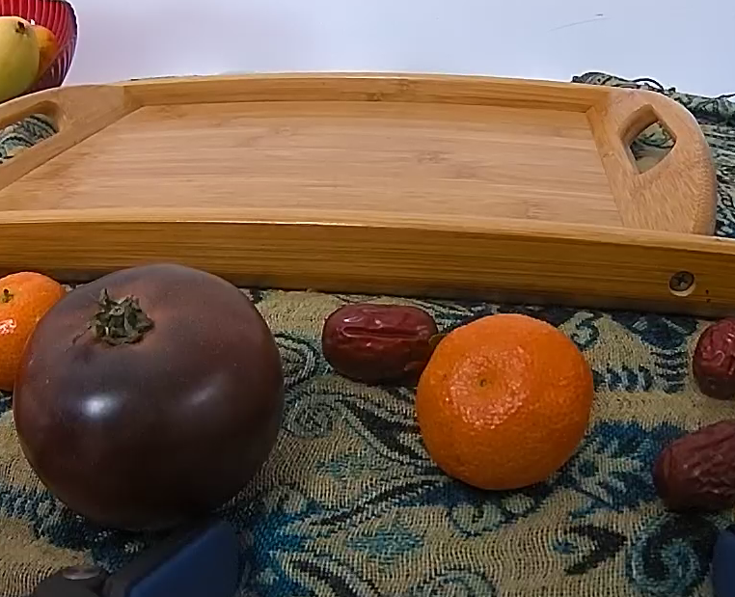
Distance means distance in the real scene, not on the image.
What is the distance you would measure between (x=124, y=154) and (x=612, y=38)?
0.48 m

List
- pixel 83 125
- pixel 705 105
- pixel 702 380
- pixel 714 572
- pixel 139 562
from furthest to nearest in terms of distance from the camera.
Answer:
1. pixel 705 105
2. pixel 83 125
3. pixel 702 380
4. pixel 714 572
5. pixel 139 562

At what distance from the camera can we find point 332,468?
167 millimetres

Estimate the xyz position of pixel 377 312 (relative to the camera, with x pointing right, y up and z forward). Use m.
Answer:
(0.003, -0.003, 0.187)

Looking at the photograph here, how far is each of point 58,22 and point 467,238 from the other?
0.51 m

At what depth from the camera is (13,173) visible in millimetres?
347

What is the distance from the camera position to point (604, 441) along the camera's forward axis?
0.17m

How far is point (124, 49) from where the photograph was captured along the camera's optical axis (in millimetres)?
712

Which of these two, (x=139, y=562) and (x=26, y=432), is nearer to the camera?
(x=139, y=562)

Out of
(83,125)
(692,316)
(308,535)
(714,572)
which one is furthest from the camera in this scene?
(83,125)

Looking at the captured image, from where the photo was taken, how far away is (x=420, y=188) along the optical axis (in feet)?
0.97

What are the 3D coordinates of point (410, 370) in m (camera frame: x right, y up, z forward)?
(0.011, -0.019, 0.186)

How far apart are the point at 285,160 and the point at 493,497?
0.731ft

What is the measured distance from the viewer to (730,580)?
11.1 centimetres

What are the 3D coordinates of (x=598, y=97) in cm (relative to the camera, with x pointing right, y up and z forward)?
(13.8, 12.6, 41.5)

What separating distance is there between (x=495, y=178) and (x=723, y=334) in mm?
146

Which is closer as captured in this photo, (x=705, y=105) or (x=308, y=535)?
(x=308, y=535)

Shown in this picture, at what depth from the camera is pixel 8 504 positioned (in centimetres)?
16.0

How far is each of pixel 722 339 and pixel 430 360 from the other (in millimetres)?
81

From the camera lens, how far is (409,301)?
22.6 centimetres

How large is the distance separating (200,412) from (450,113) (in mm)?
310

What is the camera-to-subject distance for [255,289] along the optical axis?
238 millimetres

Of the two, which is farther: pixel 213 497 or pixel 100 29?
pixel 100 29
